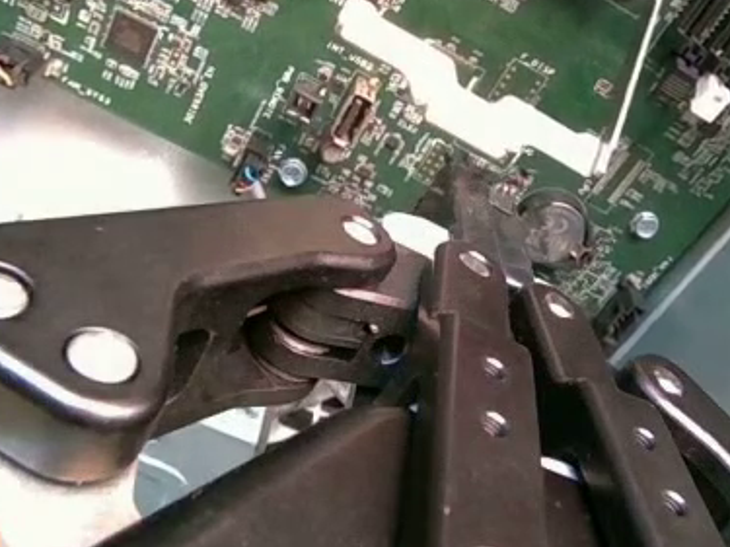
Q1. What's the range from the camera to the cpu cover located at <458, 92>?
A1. 19.9 cm

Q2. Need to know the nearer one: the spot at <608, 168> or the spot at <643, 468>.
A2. the spot at <643, 468>

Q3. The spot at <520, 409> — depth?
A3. 8.7 cm

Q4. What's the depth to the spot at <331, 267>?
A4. 10.4 cm

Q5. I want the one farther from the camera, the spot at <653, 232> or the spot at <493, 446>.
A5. the spot at <653, 232>

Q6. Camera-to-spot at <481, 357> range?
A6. 9.3 cm

